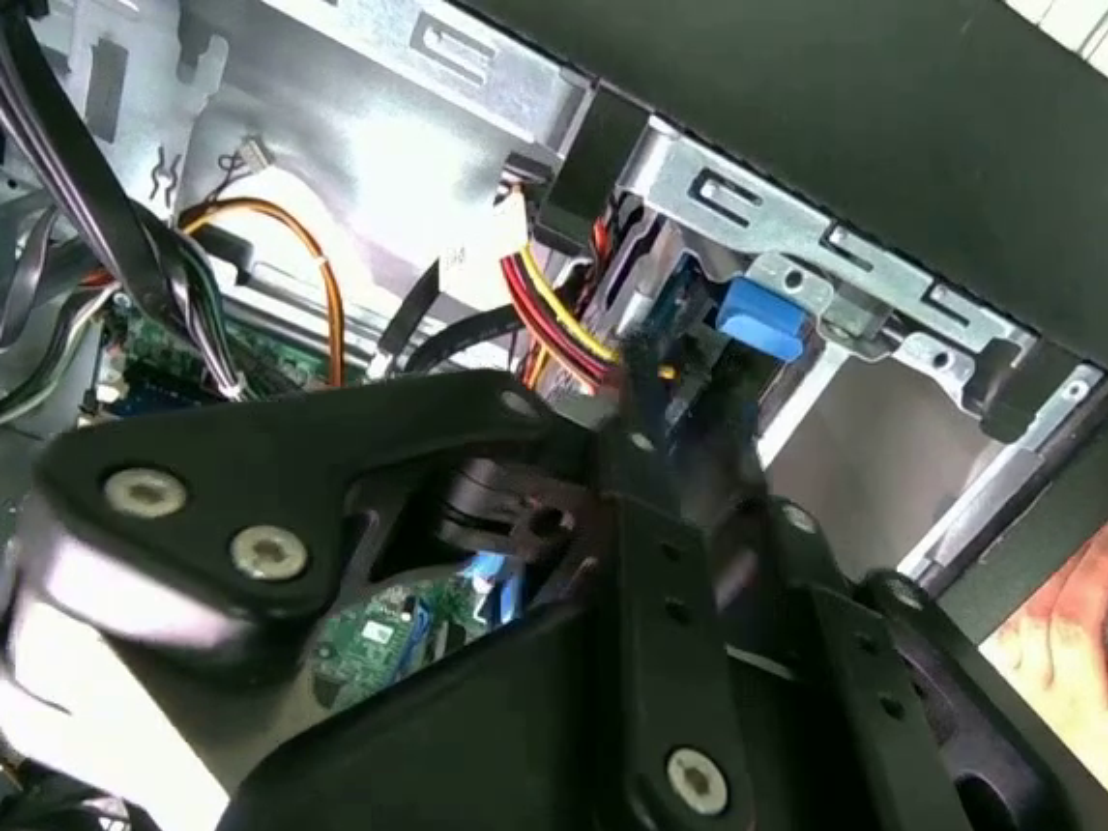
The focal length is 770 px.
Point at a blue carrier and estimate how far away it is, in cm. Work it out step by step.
Location: (755, 319)
Edges: (720, 299), (805, 339)
Size in the image = sqrt((805 - 720)^2 + (339 - 299)^2) = 94 px
True size ≈ 1.8 cm
Depth = focal length * true size / size in the image = 770 * 1.8 / 94 = 14.7 cm
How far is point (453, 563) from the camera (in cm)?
10.5
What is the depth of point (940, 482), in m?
0.194
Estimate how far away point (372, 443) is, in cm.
8.7
